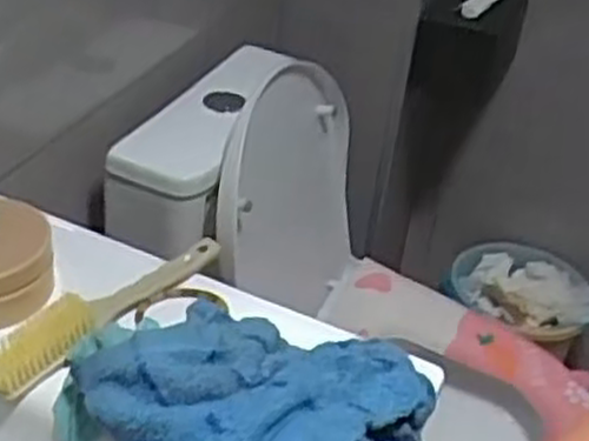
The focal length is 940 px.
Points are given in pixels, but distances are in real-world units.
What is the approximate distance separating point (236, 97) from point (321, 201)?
31.1cm

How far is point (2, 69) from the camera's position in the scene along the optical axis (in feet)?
4.569

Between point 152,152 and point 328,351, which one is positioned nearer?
point 328,351

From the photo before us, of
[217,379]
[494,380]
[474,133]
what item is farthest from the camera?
[474,133]

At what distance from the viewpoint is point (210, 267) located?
78.9 cm

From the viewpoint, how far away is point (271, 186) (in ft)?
4.549

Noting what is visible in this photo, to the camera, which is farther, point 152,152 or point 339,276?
point 339,276

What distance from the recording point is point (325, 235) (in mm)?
1556

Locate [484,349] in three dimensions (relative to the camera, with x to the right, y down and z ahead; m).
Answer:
(0.265, 0.181, 1.330)

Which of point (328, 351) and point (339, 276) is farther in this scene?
point (339, 276)

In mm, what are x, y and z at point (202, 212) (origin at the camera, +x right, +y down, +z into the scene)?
(-110, -10, 1113)

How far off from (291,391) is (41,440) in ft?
0.622

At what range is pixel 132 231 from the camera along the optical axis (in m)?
1.138

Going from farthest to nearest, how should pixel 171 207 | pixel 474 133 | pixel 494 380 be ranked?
pixel 474 133 > pixel 494 380 > pixel 171 207

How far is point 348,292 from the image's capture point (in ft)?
4.708

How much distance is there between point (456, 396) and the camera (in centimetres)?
130.8

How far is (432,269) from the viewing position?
172.7cm

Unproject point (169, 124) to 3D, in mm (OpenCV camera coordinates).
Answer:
(-154, -118, 1151)

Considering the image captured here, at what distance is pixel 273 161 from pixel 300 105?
0.124 meters

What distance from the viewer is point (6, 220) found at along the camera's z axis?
2.380ft

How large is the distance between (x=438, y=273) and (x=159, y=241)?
0.732 meters

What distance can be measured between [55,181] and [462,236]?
0.860 metres

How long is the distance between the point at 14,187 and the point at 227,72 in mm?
316
